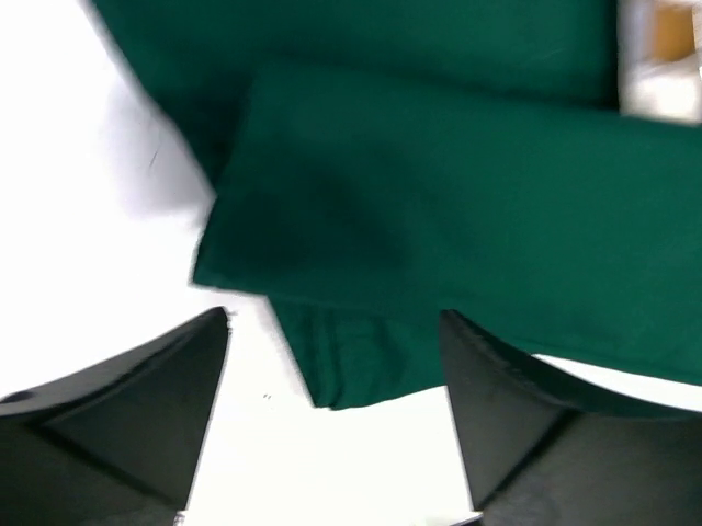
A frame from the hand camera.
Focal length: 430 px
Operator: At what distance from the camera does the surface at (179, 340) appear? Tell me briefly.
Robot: The depth is 4.3 in.
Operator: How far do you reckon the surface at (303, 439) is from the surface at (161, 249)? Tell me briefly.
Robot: About 6.2 in.
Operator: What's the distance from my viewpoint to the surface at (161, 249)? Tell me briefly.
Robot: Depth: 7.4 in.
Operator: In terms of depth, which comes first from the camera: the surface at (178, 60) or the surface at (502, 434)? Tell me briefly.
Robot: Going with the surface at (502, 434).
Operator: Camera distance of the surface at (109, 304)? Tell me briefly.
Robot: It's about 7.7 in away.
